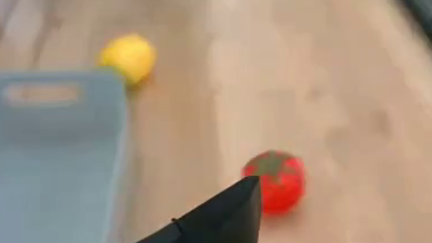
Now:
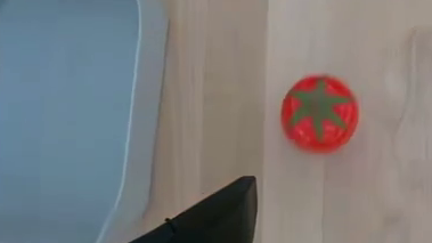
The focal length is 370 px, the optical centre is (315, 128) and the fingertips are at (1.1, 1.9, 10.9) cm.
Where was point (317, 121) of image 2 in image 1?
[274, 174]
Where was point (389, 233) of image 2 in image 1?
out of view
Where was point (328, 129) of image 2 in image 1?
[285, 180]
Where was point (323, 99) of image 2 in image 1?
[275, 160]
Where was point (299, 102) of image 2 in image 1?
[257, 165]
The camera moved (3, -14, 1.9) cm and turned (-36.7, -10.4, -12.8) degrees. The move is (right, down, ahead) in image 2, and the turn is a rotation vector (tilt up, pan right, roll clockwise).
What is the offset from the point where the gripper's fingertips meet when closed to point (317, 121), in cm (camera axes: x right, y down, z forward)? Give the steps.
In image 1: (274, 174)
Lens distortion: small
Corrected for the turn = (274, 174) rotated by (36.7, 10.4, 12.8) degrees = (362, -84)
Shift in y = -84 − 121 = -205 px
Pixels from centre = -84 − 128 = -212 px
Depth = (focal length × move down − pixels from centre × move ahead) ÷ shift = (370 × (-14) − (-212) × 1.9) ÷ (-205) = (-5180 − (-402.8)) ÷ (-205) = -4777.2 ÷ (-205) = 23.3 cm
Right of the camera = (x − centre x) × depth ÷ focal length = (317 − 315) × 23.3 ÷ 370 = 0.1 cm
Down from the camera = (y − centre y) × depth ÷ focal length = (121 − 128) × 23.3 ÷ 370 = -0.4 cm
Offset = (right, down, depth) − fingertips = (0.1, -0.4, 23.3) − (1.1, 1.9, 10.9) = (-1.0, -2.3, 12.4) cm
Between the fingers? no
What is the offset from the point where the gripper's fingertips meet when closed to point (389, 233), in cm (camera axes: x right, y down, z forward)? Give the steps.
In image 1: out of view, so can't triangulate
Depth by eye ≈ 28.2 cm
Right of the camera = (x − centre x) × depth ÷ focal length = (389 − 315) × 28.2 ÷ 370 = 5.6 cm
Down from the camera = (y − centre y) × depth ÷ focal length = (233 − 128) × 28.2 ÷ 370 = 8.0 cm
Offset = (right, down, depth) − fingertips = (5.6, 8.0, 28.2) − (1.1, 1.9, 10.9) = (4.5, 6.1, 17.3) cm
Between the fingers? no
